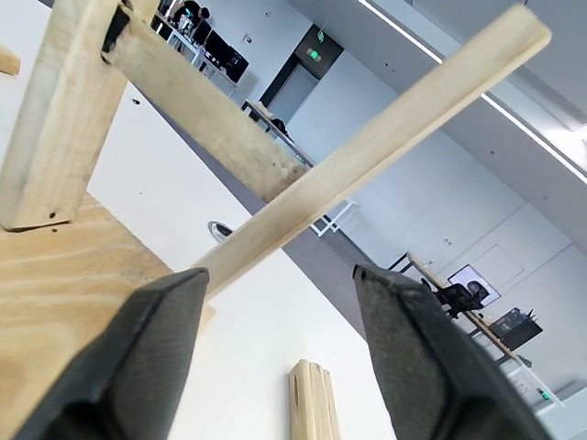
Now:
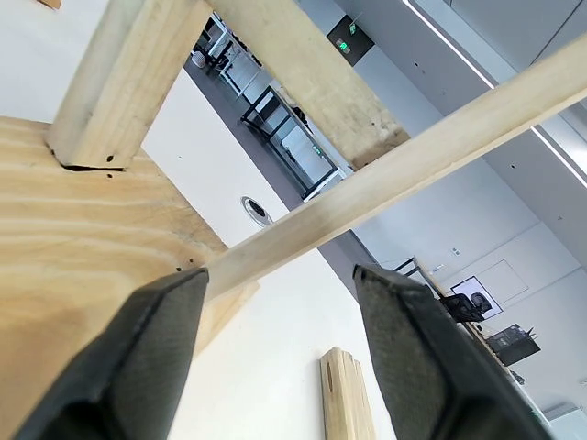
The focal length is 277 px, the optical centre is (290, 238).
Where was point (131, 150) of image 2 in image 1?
[73, 204]
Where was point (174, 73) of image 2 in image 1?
[104, 130]
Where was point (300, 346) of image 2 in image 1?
[268, 362]
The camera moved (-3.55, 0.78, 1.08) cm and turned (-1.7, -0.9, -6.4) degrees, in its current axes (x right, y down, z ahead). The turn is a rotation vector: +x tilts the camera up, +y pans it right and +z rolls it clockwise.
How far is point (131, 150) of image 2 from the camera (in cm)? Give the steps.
Match in image 1: (73, 204)
Lens distortion: small
Without the rotation = (73, 204) rotated by (1.7, 0.9, 6.4) degrees = (84, 172)
Shift in x = 84 − 131 = -47 px
Pixels from centre = 84 − 290 = -206 px
Depth = (focal length × move right − pixels from centre × move ahead) ÷ shift = (277 × (-3.55) − (-206) × 1.08) ÷ (-47) = (-983.35 − (-222.48)) ÷ (-47) = -760.87 ÷ (-47) = 16.2 cm
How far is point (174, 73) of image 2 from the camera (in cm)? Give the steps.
Match in image 1: (104, 130)
Lens distortion: small
Without the rotation = (104, 130) rotated by (1.7, 0.9, 6.4) degrees = (121, 102)
Shift in x = 121 − 174 = -53 px
Pixels from centre = 121 − 290 = -169 px
Depth = (focal length × move right − pixels from centre × move ahead) ÷ shift = (277 × (-3.55) − (-169) × 1.08) ÷ (-53) = (-983.35 − (-182.52)) ÷ (-53) = -800.83 ÷ (-53) = 15.1 cm
